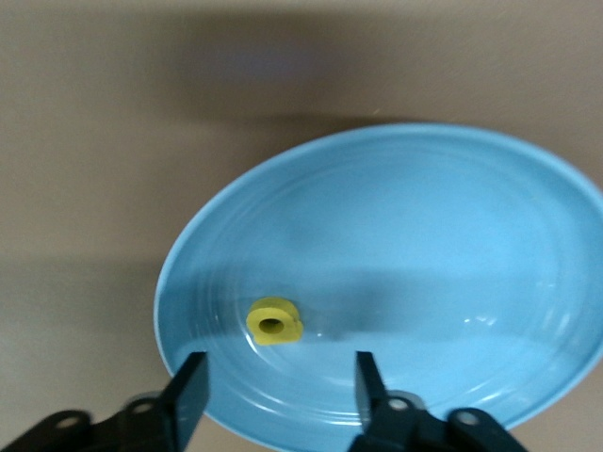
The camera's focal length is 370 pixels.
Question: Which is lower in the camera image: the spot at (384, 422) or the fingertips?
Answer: In the camera image, the spot at (384, 422) appears lower than the fingertips.

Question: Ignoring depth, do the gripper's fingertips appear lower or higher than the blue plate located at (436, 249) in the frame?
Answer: The gripper's fingertips are lower in the frame.

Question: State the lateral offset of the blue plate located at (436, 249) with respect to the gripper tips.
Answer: Maybe 6.9 cm right.

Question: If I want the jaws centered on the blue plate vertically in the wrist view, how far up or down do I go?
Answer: Go 5.4 cm up.

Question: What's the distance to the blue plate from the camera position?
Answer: The blue plate sits about 16.1 cm away.

